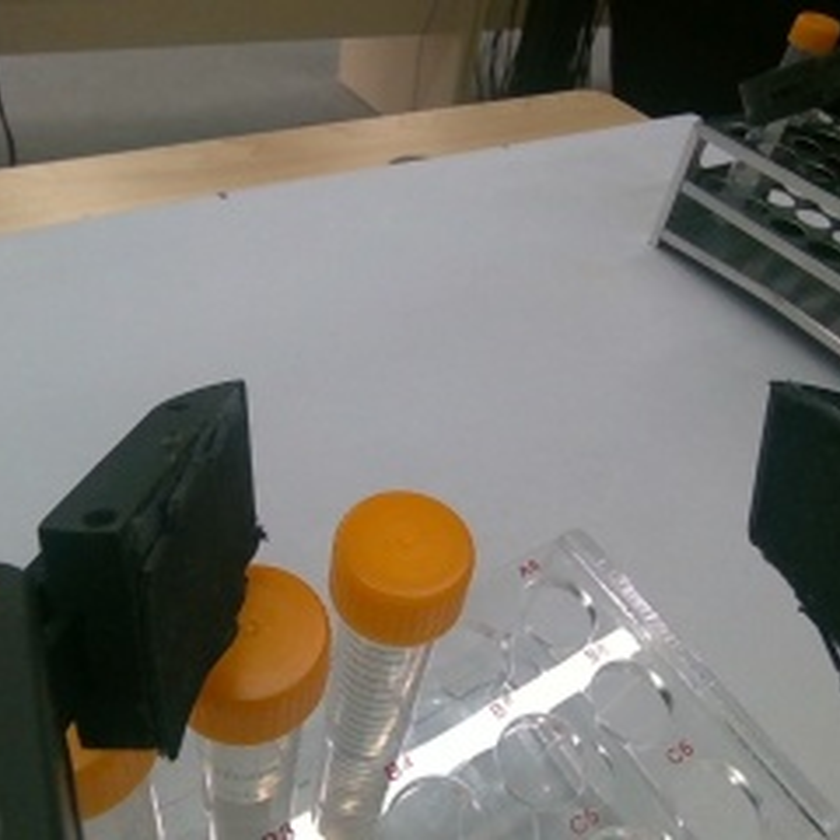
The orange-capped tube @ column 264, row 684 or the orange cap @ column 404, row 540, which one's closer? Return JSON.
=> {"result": "orange-capped tube"}
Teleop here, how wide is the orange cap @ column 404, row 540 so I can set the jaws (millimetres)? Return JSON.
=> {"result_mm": 19}
